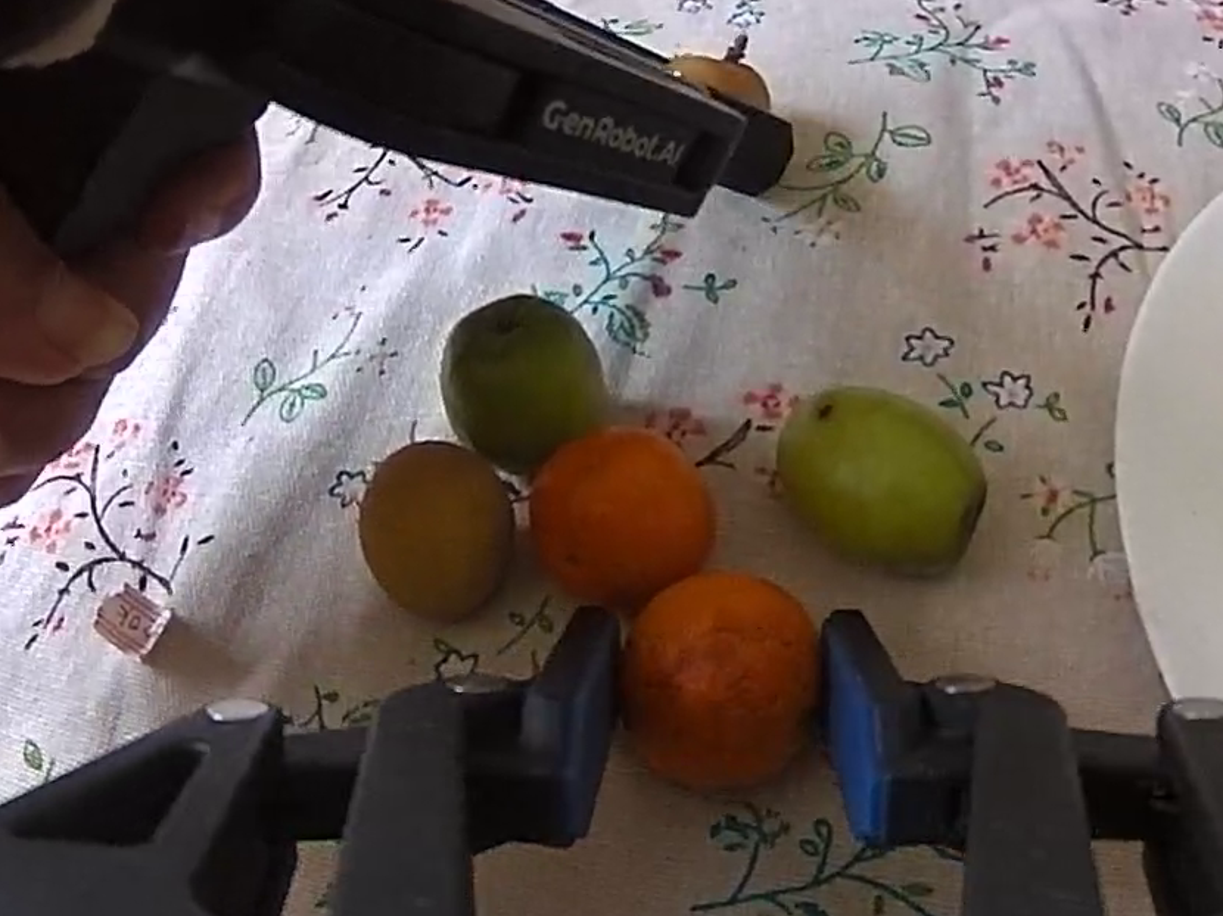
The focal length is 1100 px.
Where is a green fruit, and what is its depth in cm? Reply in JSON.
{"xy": [878, 474], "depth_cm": 16.6}
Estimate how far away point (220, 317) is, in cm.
23.6
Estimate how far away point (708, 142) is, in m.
0.153
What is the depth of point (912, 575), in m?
0.175
